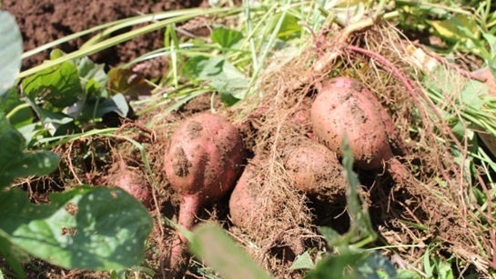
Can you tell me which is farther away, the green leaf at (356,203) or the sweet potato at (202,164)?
the sweet potato
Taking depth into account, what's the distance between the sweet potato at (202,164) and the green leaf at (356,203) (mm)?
371 mm
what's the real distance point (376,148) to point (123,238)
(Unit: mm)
356 mm
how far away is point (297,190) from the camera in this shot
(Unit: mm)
1172 mm
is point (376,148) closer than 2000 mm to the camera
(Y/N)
Y
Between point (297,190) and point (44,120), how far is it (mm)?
355 mm
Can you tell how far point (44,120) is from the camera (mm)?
1249 mm
